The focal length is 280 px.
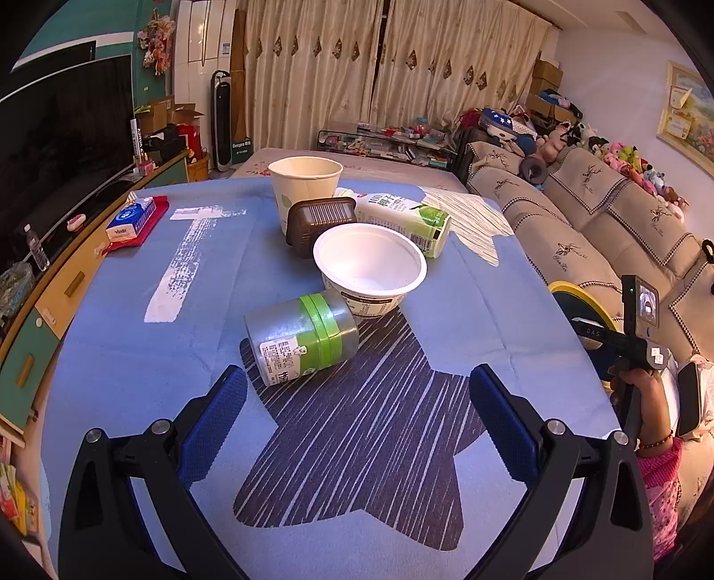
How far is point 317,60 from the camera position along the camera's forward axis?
6.007 ft

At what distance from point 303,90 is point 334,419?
2783 millimetres

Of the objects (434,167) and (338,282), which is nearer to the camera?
(338,282)

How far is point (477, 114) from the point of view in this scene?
195.1 cm

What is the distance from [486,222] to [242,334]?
0.39 metres

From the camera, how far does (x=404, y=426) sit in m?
0.18

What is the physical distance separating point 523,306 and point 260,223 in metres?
0.34

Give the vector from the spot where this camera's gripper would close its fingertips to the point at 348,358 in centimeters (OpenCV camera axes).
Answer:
(-0.4, 1.2, 6.7)

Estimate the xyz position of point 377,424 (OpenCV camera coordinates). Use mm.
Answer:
(16, 92, 179)

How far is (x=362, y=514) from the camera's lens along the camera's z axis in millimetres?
132

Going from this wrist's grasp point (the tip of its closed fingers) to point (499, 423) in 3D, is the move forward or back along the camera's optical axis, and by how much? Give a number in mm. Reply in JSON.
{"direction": "back", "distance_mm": 53}

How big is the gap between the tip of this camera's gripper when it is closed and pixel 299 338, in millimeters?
50

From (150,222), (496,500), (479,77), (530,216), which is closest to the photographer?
(496,500)

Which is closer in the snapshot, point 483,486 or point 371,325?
point 483,486

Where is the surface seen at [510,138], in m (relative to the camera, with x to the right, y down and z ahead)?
(1.282, -1.288, 1.726)

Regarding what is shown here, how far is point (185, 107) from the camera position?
57.17 inches

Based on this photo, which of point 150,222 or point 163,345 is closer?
point 163,345

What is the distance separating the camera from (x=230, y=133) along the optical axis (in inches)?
74.40

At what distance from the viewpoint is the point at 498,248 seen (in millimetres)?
370

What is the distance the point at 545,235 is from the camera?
1091 mm

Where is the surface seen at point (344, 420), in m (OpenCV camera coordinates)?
(-0.007, 0.088, 0.177)

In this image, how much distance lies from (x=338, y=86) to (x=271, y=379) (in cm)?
283.6

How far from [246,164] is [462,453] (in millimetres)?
2227

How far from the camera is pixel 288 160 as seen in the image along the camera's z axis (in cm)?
28.2

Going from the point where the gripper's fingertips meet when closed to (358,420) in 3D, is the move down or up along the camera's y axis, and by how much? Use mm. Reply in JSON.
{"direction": "down", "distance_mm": 54}

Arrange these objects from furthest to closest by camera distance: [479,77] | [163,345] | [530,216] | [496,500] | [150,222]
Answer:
[479,77], [530,216], [150,222], [163,345], [496,500]

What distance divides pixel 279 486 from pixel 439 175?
95.89 inches
